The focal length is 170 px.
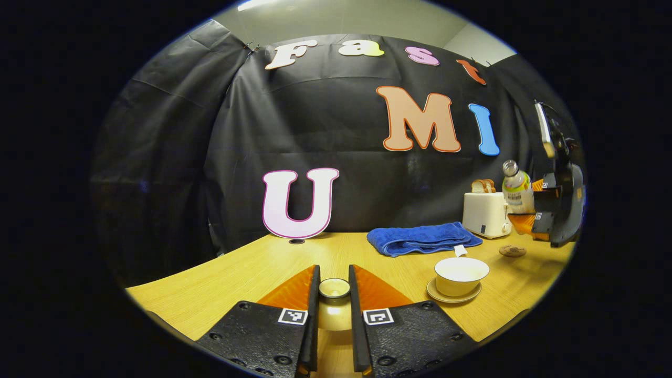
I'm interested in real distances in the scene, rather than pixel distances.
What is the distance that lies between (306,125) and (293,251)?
61.2 centimetres

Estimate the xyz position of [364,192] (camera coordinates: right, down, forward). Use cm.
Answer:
(10.3, 0.7, 67.3)

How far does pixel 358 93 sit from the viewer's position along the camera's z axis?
65.6cm

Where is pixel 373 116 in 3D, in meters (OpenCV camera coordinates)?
(0.152, -0.372, 0.655)

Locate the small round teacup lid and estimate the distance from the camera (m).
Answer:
[334, 287], 0.109 m

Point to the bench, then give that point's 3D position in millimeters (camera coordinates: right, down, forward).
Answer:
(220, 278), at (-229, 192, 225)

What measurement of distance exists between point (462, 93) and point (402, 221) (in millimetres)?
901

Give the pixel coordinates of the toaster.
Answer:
(485, 214)

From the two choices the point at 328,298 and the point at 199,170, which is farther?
the point at 199,170

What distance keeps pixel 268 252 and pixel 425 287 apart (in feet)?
1.346

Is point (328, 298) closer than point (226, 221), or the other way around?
point (328, 298)

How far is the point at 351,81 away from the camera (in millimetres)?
657

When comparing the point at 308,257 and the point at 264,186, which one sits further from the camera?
the point at 264,186

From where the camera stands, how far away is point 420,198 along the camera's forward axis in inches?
25.22

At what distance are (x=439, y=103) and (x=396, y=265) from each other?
0.822 metres

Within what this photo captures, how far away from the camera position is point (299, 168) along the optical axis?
74.3cm

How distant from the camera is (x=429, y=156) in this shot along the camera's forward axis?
0.628 metres

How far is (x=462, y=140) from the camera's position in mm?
608

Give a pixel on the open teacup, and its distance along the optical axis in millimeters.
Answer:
[461, 275], 169 millimeters

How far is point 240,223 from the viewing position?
704mm

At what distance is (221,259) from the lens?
318mm

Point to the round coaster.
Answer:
(512,251)
